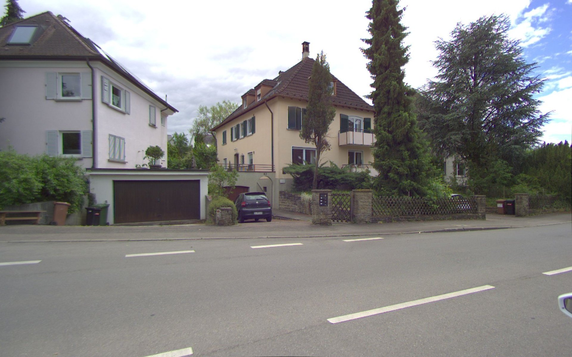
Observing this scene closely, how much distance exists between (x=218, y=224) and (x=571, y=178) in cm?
2290

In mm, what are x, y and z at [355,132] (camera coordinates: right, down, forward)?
(5271, -3632, 22865)

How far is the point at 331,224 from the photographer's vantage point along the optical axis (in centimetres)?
1167

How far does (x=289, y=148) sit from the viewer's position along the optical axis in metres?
21.3

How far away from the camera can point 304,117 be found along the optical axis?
1805cm

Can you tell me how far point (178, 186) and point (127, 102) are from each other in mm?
6634

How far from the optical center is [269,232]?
9.63m

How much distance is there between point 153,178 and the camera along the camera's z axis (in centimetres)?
1541

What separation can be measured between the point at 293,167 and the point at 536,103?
21.2 m

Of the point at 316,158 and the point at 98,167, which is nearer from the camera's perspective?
the point at 98,167

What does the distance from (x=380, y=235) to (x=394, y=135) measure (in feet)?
21.9

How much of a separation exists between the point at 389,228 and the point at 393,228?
6.1 inches

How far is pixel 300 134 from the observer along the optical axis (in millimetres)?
18272

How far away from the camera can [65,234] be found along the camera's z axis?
847cm

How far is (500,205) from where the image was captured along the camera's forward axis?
19084 mm

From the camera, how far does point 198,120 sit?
52.2m

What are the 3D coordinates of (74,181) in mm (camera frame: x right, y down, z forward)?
(-8883, 20, 12161)

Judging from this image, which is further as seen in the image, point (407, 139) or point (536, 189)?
point (536, 189)

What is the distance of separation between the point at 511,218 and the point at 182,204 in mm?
17277

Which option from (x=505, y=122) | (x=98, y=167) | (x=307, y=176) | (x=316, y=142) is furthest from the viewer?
(x=505, y=122)

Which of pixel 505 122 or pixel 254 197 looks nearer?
pixel 254 197

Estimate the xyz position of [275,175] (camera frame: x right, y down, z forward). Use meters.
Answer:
(-0.90, -0.36, 20.92)

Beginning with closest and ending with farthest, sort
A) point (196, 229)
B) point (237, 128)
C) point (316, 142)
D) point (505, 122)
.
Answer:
1. point (196, 229)
2. point (316, 142)
3. point (505, 122)
4. point (237, 128)
